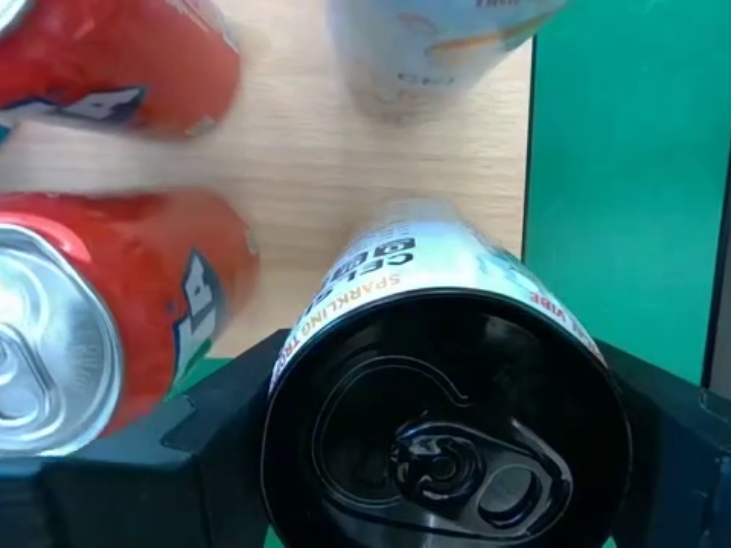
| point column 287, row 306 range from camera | 23.4 centimeters |
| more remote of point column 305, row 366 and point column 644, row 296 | point column 644, row 296 |
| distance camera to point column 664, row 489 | 6.7 centimeters |
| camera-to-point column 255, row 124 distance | 22.0 centimeters |
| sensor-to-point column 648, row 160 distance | 26.6 centimeters |
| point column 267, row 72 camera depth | 21.6 centimeters |
